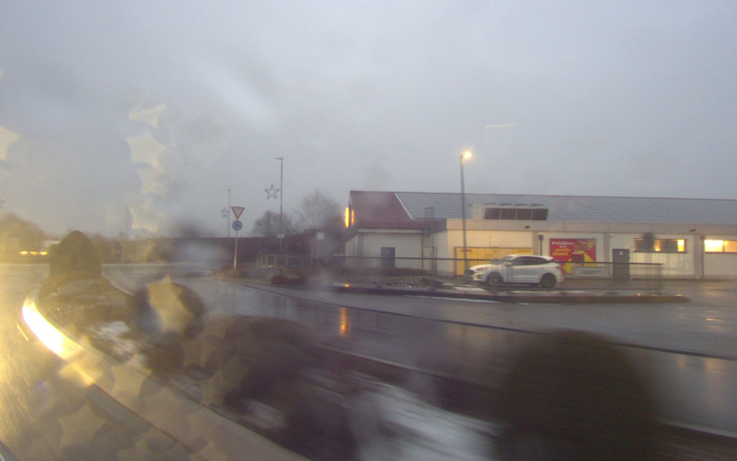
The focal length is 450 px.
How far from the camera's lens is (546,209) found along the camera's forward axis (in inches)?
1322

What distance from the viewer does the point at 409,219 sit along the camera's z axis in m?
39.7

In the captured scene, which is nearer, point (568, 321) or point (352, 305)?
point (352, 305)

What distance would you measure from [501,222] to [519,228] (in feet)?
4.70

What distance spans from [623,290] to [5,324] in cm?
1628

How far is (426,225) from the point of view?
1370 inches

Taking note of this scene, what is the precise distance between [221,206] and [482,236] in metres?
17.9

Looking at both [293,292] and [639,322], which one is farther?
[293,292]

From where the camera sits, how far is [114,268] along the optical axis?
30.3 metres

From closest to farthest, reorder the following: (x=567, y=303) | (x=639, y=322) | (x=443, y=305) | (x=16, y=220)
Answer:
(x=639, y=322) → (x=443, y=305) → (x=567, y=303) → (x=16, y=220)

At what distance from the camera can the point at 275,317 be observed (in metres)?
34.1

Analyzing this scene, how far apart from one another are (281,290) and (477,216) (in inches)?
804

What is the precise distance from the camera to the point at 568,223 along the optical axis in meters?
32.3

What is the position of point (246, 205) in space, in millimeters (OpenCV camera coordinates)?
(-7189, -1416, 25968)

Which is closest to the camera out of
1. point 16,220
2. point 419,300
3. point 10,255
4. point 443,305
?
point 443,305

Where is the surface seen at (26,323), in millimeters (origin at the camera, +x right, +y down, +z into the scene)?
(-6542, 1735, 8242)

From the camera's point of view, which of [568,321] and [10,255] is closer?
[568,321]

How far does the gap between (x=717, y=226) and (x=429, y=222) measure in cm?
2074

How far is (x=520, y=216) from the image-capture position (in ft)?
110

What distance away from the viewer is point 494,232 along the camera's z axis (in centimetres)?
3199

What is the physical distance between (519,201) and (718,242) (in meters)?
14.6

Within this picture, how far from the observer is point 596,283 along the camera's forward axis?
14.6m

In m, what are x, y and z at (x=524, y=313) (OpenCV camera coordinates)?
(3.75, 1.94, 10.86)
